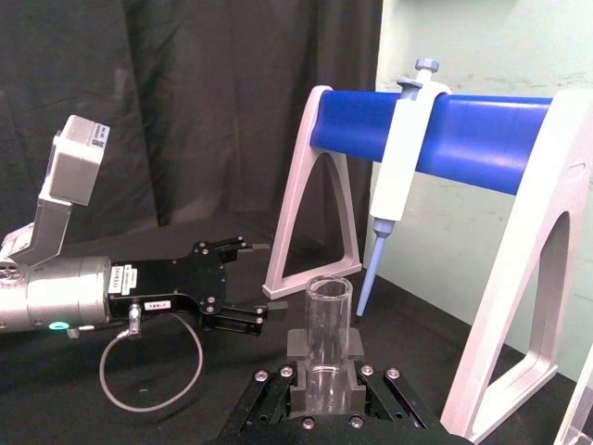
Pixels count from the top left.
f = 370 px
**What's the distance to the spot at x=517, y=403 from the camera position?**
13.1 in

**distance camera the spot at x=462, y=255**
30.2 in

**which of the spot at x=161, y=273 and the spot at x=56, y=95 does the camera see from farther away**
the spot at x=56, y=95

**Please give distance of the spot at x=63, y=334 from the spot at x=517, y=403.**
19.1 in

